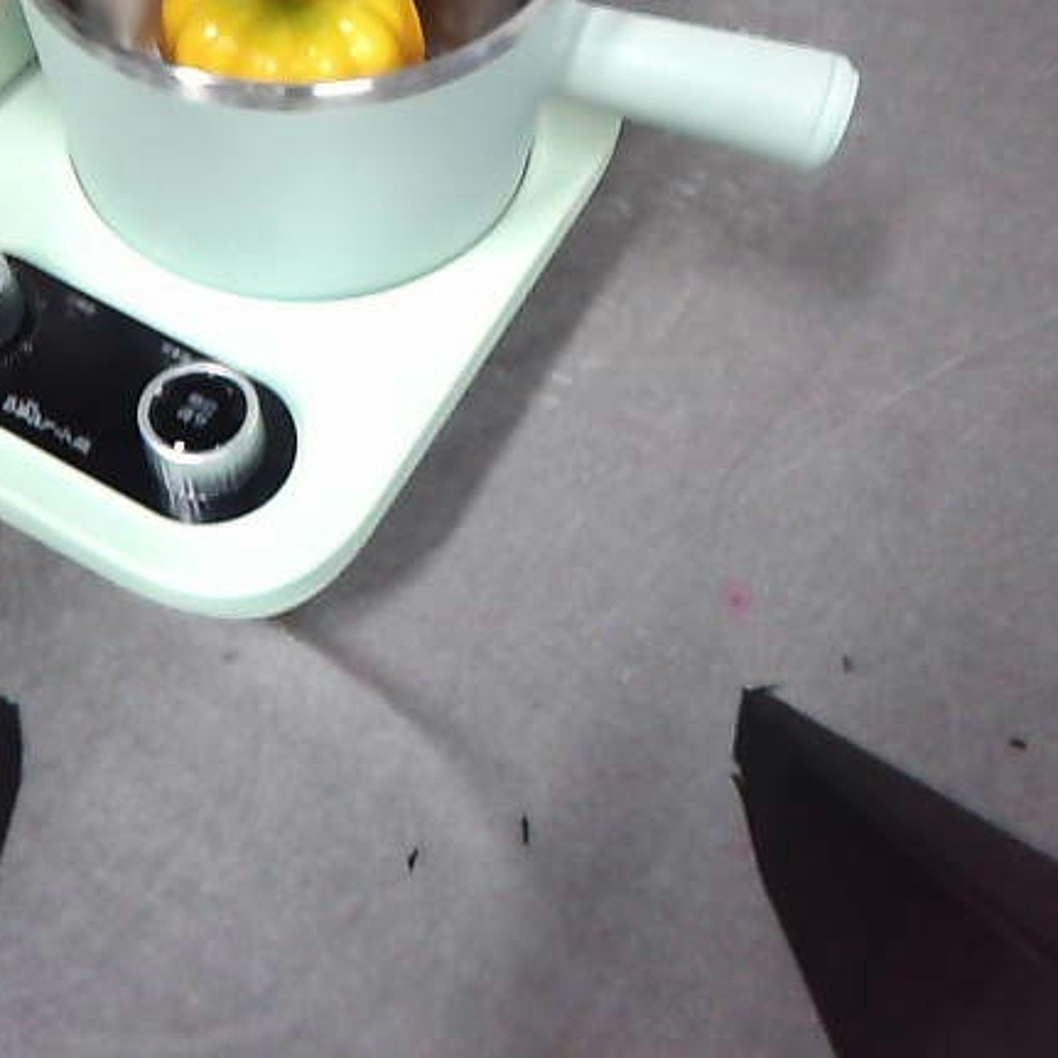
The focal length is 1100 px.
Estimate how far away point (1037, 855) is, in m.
0.086
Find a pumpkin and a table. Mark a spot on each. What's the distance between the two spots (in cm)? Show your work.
Pumpkin: pixel (295, 15), depth ≈ 32.6 cm
Table: pixel (848, 445), depth ≈ 38.6 cm
Gap in the image plane ≈ 22.6 cm
Depth gap = 38.6 - 32.6 = 6.0 cm
Total distance = √(gap in the image plane² + depth gap²) = √(22.6² + 6.0²) = 23.4 cm
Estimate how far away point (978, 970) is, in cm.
8.0
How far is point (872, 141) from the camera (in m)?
0.456
